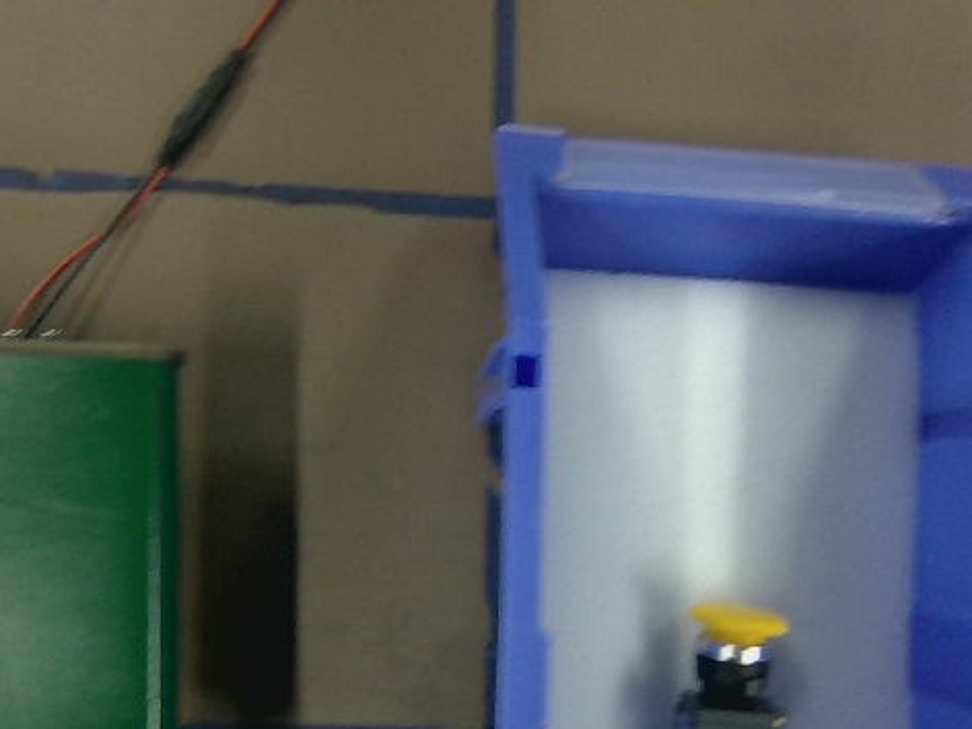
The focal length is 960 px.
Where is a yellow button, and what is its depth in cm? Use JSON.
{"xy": [740, 627], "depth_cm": 36.7}
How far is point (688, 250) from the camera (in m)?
0.38
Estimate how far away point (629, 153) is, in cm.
37.4
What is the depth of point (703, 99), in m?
0.42
